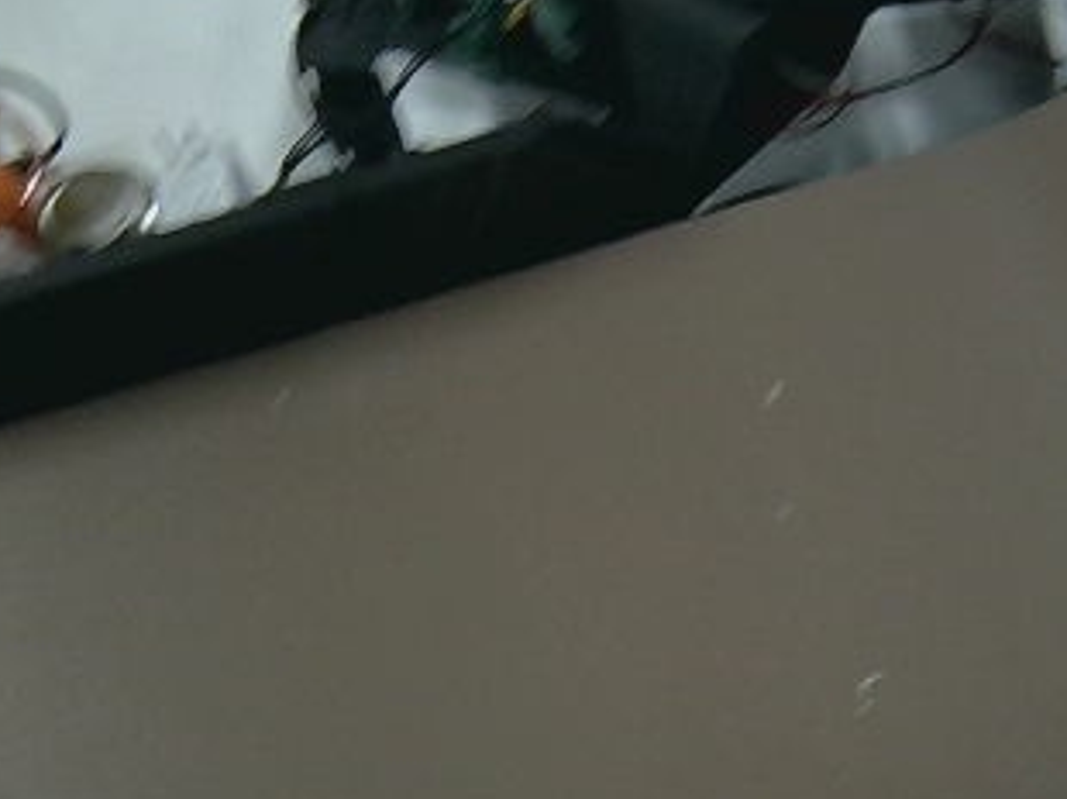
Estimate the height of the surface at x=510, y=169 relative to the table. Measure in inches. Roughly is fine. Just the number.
1
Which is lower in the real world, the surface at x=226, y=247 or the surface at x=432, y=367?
surface at x=432, y=367
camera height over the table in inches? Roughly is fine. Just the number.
16
